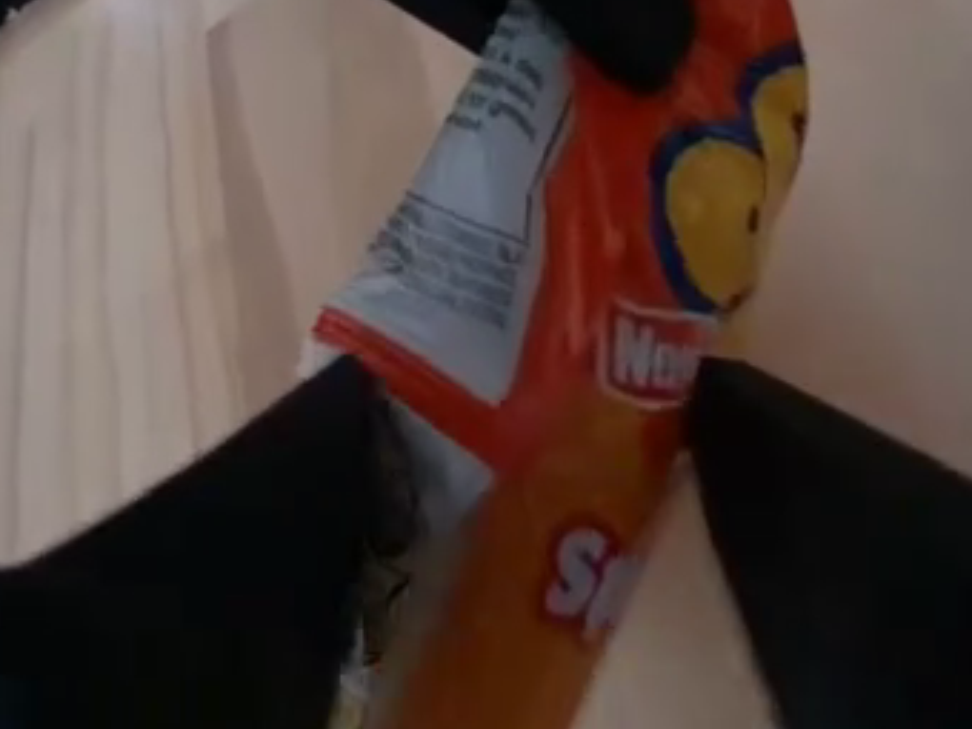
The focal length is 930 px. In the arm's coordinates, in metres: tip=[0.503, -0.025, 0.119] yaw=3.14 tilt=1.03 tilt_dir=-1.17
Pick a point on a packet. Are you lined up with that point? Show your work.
Packet: at (641, 258)
Spot straight below the gripper: (547, 399)
Offset right in the image ≈ 0.020 m
Offset up in the image ≈ 0.006 m
Image right, in the arm's axes = (cos(yaw), sin(yaw)) = (cos(3.14), sin(3.14)) = (-1.000, 0.002)
Image up, in the arm's axes = (-sin(yaw), cos(yaw)) = (-0.002, -1.000)
Move = offset right × image right + offset up × image up = 0.020 × (-1.000, 0.002) + 0.006 × (-0.002, -1.000) = (-0.020, -0.006) m
New position = tip + move = (0.503, -0.025) + (-0.020, -0.006) = (0.483, -0.031) m
Distance to move = √((-0.020)² + (-0.006)²) = 0.021 m
Lined up (within 0.02 m)? 0.021 ≥ 0.02, so no
